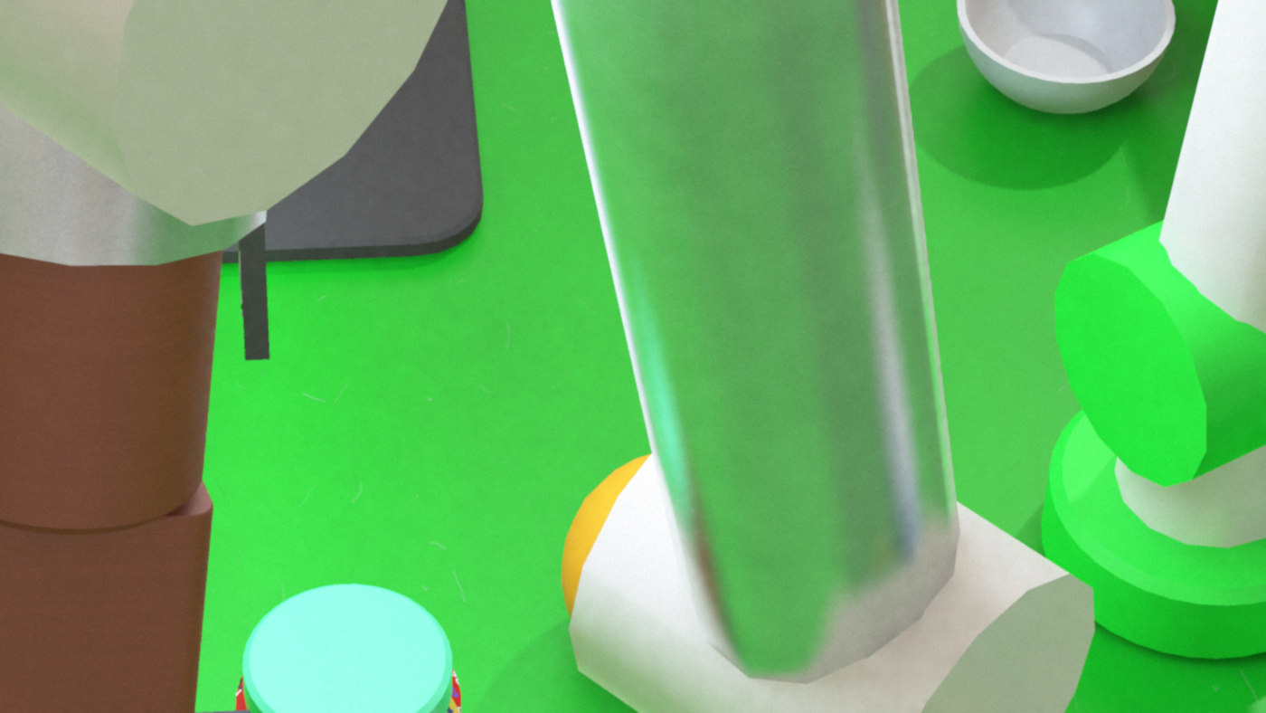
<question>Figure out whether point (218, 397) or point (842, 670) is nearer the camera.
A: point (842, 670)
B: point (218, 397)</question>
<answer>A: point (842, 670)</answer>
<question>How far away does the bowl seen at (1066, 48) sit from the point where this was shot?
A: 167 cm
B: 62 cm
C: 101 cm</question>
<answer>A: 167 cm</answer>
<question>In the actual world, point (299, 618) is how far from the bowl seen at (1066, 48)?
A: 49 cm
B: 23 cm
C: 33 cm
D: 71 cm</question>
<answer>A: 49 cm</answer>
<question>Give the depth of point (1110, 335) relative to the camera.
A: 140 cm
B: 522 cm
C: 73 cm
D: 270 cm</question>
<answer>A: 140 cm</answer>
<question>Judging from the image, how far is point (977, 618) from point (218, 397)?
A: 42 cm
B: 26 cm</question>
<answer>A: 42 cm</answer>
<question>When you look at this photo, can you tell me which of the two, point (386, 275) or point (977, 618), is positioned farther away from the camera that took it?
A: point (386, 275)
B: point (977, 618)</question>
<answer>A: point (386, 275)</answer>
